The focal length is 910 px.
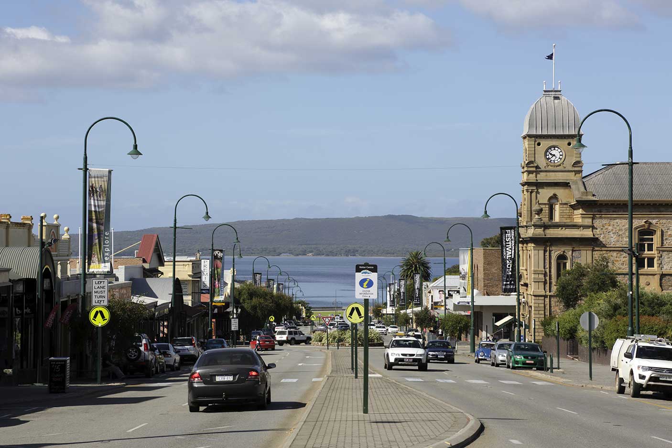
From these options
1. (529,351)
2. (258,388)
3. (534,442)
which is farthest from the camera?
(529,351)

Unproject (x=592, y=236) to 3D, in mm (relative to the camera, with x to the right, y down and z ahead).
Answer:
(21771, 1055, 77188)

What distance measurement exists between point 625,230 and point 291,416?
6379cm

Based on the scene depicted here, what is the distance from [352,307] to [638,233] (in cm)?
5879

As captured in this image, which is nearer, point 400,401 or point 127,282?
point 400,401

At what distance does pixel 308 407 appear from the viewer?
21078 millimetres

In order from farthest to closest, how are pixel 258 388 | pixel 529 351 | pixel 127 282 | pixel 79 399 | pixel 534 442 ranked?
pixel 127 282
pixel 529 351
pixel 79 399
pixel 258 388
pixel 534 442

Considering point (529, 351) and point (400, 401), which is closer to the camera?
point (400, 401)

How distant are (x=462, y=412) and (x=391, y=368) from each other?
24.7 metres

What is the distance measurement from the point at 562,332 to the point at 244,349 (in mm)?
42098

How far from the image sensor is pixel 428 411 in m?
20.0

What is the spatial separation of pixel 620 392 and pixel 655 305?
3027 cm

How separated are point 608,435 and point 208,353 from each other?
354 inches

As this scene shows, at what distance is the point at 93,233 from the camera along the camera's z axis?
36.5 m

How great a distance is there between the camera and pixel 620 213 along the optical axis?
78.0 meters

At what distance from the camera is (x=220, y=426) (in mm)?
17719

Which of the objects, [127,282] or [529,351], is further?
[127,282]

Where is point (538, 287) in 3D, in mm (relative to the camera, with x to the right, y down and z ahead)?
(17227, 5369, 77375)

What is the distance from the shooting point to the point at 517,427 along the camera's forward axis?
18062 mm

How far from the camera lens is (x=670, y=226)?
76812 mm

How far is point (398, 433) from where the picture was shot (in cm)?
1573

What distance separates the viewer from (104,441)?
1559 centimetres

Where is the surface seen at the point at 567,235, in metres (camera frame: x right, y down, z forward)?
(19.70, 1.02, 77.50)
